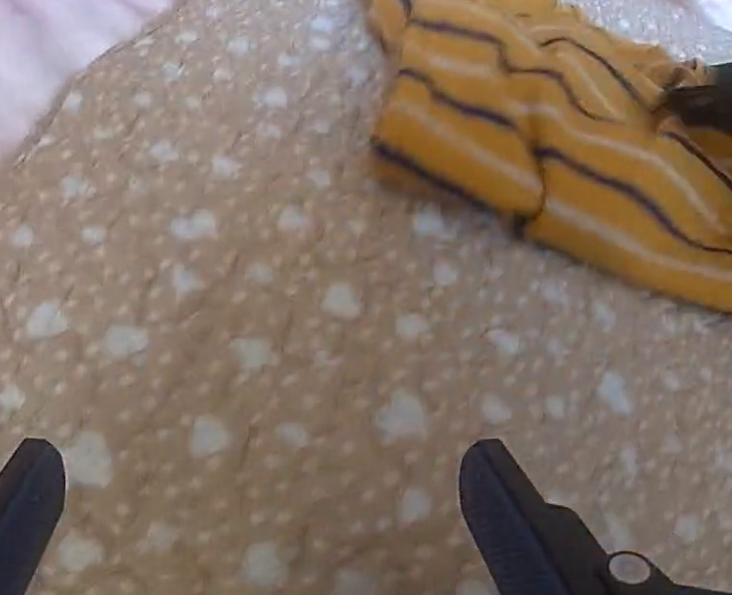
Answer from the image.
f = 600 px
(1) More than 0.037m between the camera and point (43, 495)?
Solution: Yes.
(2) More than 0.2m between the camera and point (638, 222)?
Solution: Yes.
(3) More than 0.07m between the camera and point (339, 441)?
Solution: Yes.
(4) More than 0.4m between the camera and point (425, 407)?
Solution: No.
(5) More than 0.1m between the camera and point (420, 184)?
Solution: Yes.
